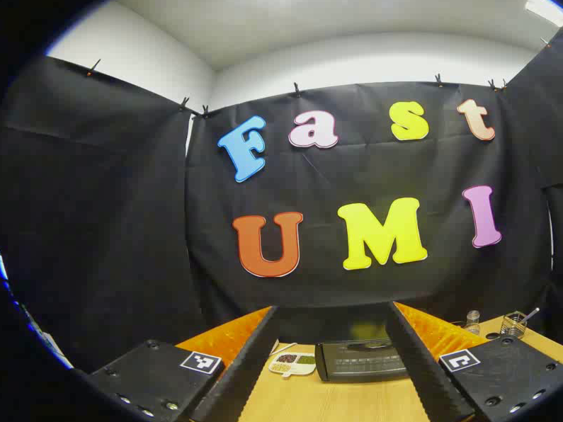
When pixel (312, 284) and the black electric oven @ (359, 360) are compared by distance to the camera, the closer is the black electric oven @ (359, 360).
Pixel (173, 178) appears at a camera distance of 99.5 cm.
Checking pixel (319, 49) against pixel (316, 259), the farther from the camera turns out to be pixel (319, 49).
The estimated depth of pixel (411, 198) from the camera is 77.4 cm.
The actual distance between pixel (316, 259) and the black electric oven @ (359, 360) is close to 48.3 cm.
Pixel (171, 222) has a depth from the camera of 95.1 cm.
Pixel (312, 284) lies at a distance from pixel (198, 341) of about 81.7 cm.
The depth of pixel (198, 341) is 9.5 cm.
